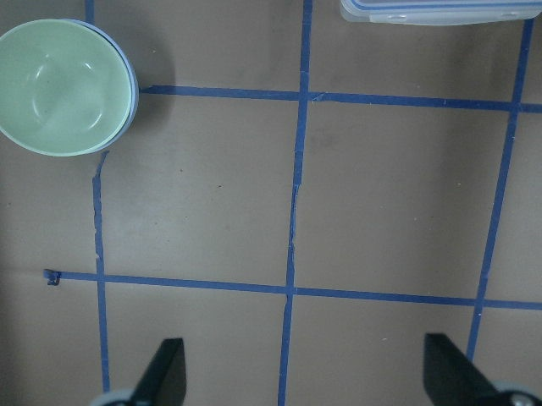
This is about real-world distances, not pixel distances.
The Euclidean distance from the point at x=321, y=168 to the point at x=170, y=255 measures 22.0 centimetres.
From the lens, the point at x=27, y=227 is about 50.5 centimetres away.
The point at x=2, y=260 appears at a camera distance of 51.6 centimetres.
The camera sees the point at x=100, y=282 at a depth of 51.6 centimetres.
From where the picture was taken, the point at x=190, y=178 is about 47.9 centimetres away.
